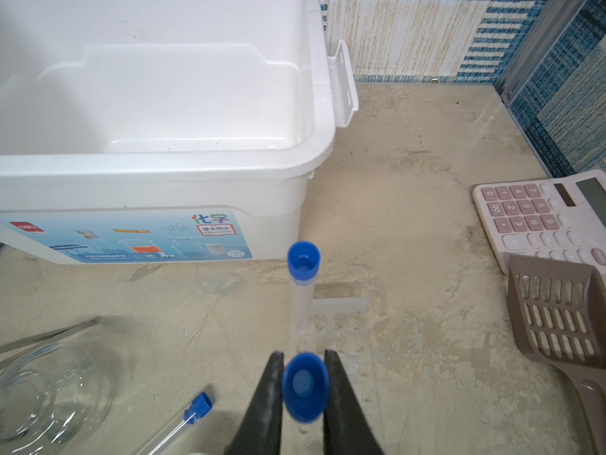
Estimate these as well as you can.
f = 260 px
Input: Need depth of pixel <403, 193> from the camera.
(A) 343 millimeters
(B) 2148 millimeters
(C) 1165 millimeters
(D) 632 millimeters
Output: A
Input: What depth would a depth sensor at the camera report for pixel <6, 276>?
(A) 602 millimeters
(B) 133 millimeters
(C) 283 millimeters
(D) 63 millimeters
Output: C
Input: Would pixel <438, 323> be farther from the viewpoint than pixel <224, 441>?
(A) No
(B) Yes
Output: B
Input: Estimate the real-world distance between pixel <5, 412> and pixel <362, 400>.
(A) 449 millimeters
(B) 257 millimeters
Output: B
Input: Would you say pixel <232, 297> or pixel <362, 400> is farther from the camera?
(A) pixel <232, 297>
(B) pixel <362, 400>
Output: A
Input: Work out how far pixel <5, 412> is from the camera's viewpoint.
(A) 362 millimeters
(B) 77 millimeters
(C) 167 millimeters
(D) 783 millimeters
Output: C
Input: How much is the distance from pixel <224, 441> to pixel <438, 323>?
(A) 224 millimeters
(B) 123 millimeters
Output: A
